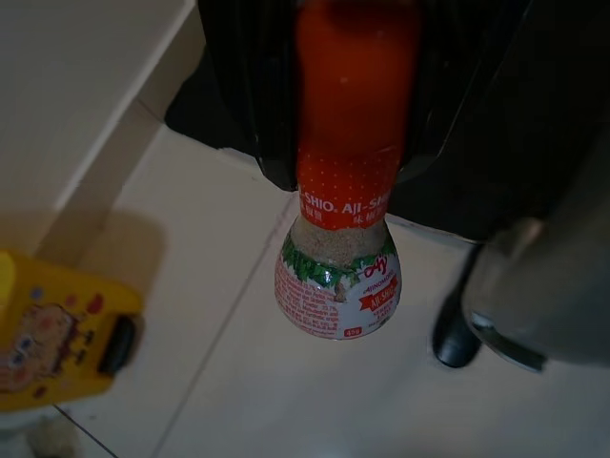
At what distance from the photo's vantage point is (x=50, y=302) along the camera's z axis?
0.43 metres

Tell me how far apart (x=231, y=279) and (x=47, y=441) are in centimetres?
37.7

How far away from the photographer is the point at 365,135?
0.233ft

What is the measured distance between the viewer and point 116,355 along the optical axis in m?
0.57

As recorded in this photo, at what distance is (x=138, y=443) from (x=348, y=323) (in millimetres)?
606

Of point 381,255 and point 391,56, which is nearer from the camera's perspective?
point 391,56

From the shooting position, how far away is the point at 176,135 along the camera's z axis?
0.69 m

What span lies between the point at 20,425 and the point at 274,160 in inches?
29.50

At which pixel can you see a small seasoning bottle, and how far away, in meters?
(338, 287), 0.105 meters

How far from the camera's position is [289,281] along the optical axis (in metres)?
0.12

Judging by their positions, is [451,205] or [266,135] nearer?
[266,135]

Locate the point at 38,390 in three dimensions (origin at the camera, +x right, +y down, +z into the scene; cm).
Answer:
(-31.8, 18.6, 44.9)

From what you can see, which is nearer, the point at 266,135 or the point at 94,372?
the point at 266,135

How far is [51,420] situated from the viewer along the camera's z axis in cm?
59.3

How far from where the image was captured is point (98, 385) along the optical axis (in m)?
0.57

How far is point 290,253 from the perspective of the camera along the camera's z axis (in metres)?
0.11

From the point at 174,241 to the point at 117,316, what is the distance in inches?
5.82

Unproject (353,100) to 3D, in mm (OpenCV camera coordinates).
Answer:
(8, -24, 66)
